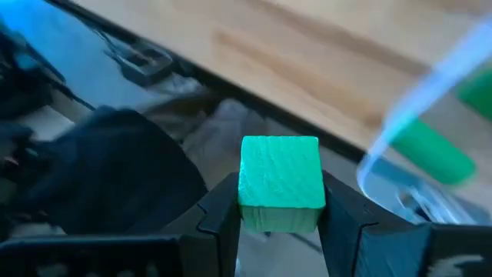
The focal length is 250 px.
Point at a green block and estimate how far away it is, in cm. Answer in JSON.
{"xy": [282, 203], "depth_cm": 8.3}
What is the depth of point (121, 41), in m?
0.330
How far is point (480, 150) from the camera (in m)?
0.199
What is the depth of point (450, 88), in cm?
18.8
